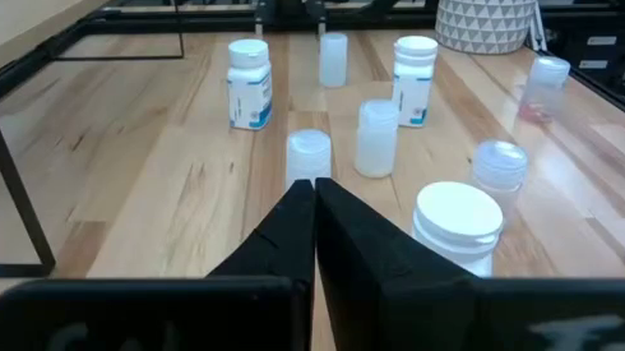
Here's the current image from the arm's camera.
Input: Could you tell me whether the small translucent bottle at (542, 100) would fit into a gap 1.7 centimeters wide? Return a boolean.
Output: False
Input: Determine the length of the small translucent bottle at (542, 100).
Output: 6.6 centimeters.
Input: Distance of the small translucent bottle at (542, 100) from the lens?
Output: 41.6 centimeters.
